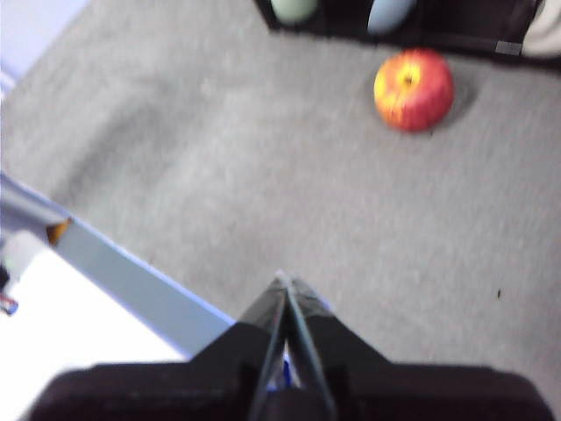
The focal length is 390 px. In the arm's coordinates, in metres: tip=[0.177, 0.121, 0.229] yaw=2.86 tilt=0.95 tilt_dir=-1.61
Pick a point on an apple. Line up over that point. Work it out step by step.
Apple: at (414, 83)
Where the gripper would land: (374, 378)
Offset right in the picture ≈ 0.069 m
Offset up in the picture ≈ 0.229 m
Picture right, in the arm's axes = (cos(yaw), sin(yaw)) = (cos(2.86), sin(2.86)) = (-0.961, 0.278)
Picture up, in the arm's axes = (-sin(yaw), cos(yaw)) = (-0.278, -0.961)
Move = offset right × picture right + offset up × picture up = 0.069 × (-0.961, 0.278) + 0.229 × (-0.278, -0.961) = (-0.130, -0.201) m
Target = tip + move = (0.177, 0.121) + (-0.130, -0.201) = (0.047, -0.080) m
Length of the move = √((-0.130)² + (-0.201)²) = 0.239 m
Lined up before moving (within 0.02 m)? 0.239 ≥ 0.02, so no
